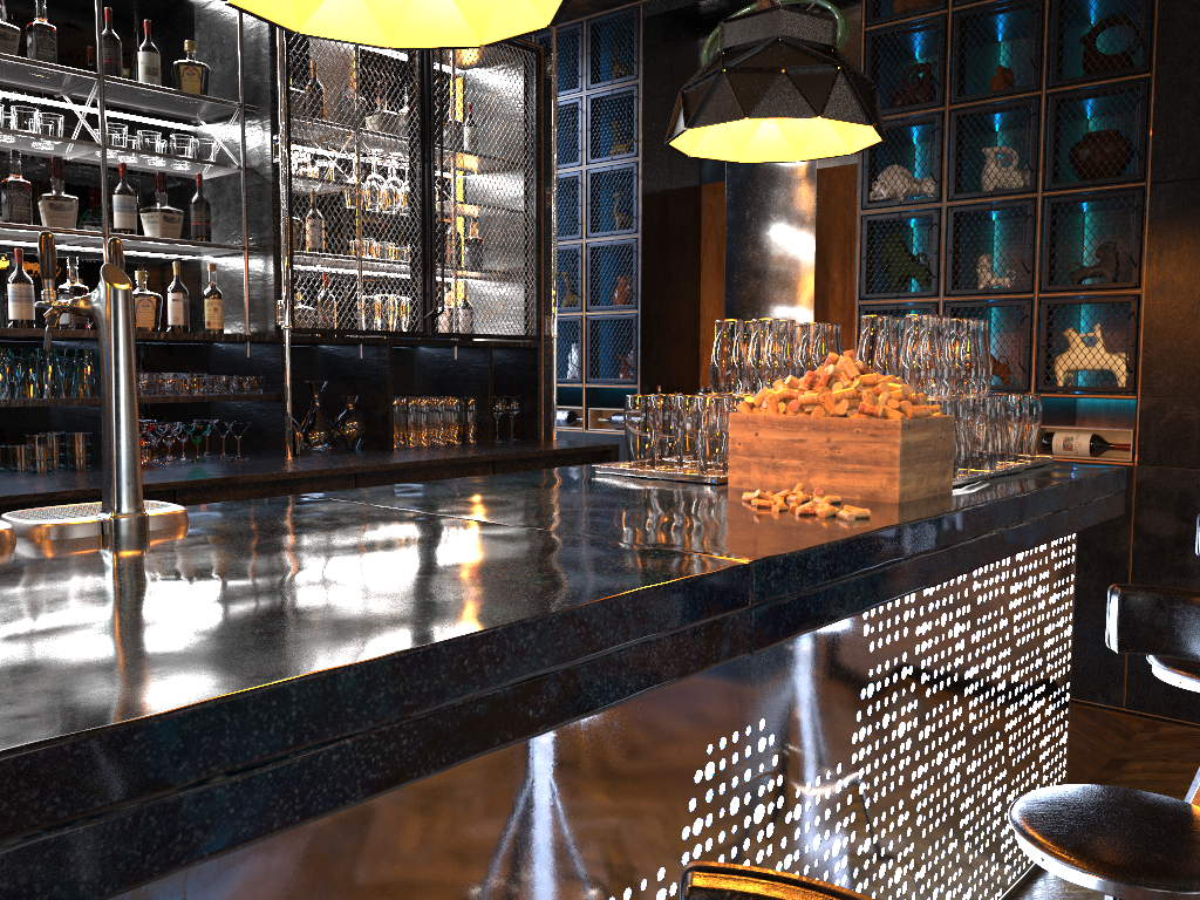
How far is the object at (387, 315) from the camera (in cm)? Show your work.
Edge pixels: (386, 294), (386, 330)
Physical size: about 17.0 cm
Size in pixels = 330 - 294 = 36 px
Focal length: about 1040 px
Depth = focal length * physical size / size in pixels = 1040 * 17.0 / 36 = 491.1 cm
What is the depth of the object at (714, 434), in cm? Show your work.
Edge pixels: (712, 393), (705, 472)
Physical size: about 20.3 cm
Size in pixels = sqrt((712 - 705)^2 + (472 - 393)^2) = 79 px
Depth = focal length * physical size / size in pixels = 1040 * 20.3 / 79 = 267.2 cm
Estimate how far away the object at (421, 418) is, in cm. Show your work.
Edge pixels: (420, 397), (421, 446)
Physical size: about 23.8 cm
Size in pixels = sqrt((421 - 420)^2 + (446 - 397)^2) = 49 px
Depth = focal length * physical size / size in pixels = 1040 * 23.8 / 49 = 505.1 cm
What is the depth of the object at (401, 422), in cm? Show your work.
Edge pixels: (400, 396), (401, 448)
Physical size: about 25.1 cm
Size in pixels = sqrt((401 - 400)^2 + (448 - 396)^2) = 52 px
Depth = focal length * physical size / size in pixels = 1040 * 25.1 / 52 = 502.0 cm
